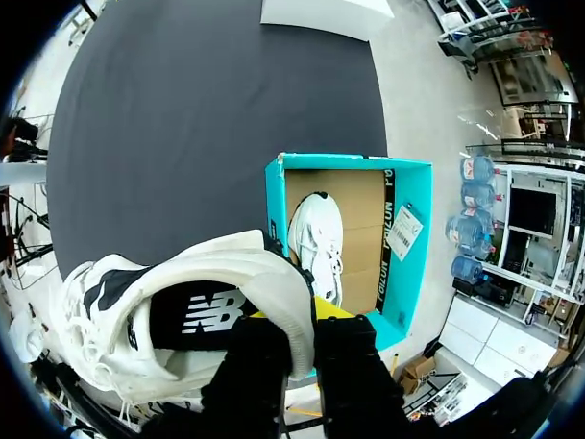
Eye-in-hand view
**Question:** I need the actual distance from the open shoebox near (x=409, y=180) to point (x=263, y=141), not the on-screen one. (Unit: m)
**Answer:** 0.308 metres

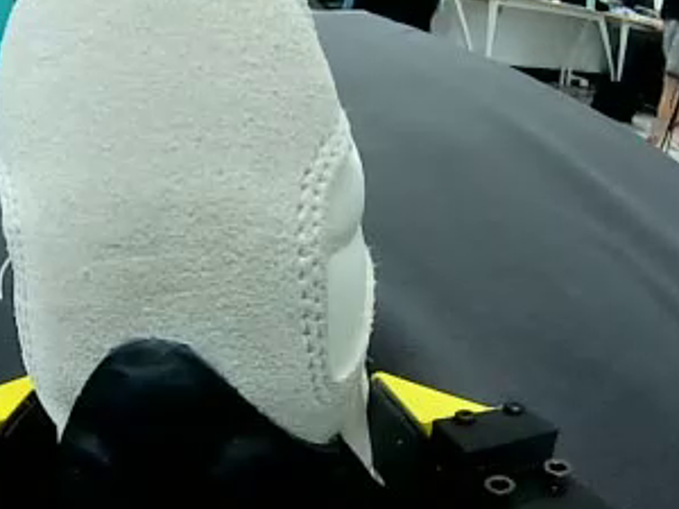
**Question:** I need the actual distance from point (x=419, y=134) to the white low sneaker near (x=175, y=193), not the on-screen one. (Unit: m)
**Answer:** 0.280 metres

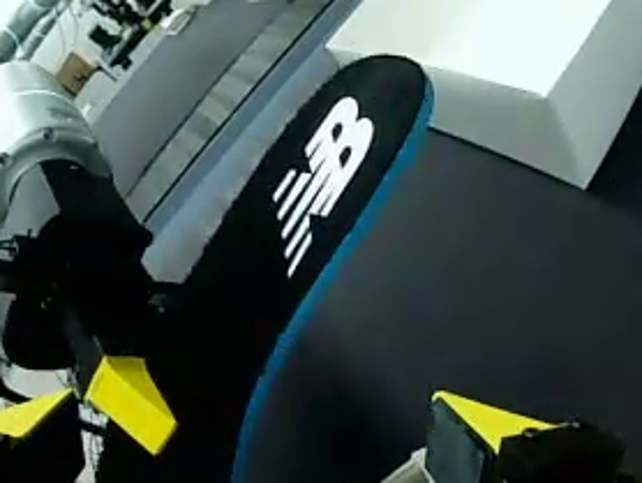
**Question:** I need the actual distance from the insole near (x=245, y=327) to point (x=449, y=421), not the on-screen one. (Unit: m)
**Answer:** 0.079 metres

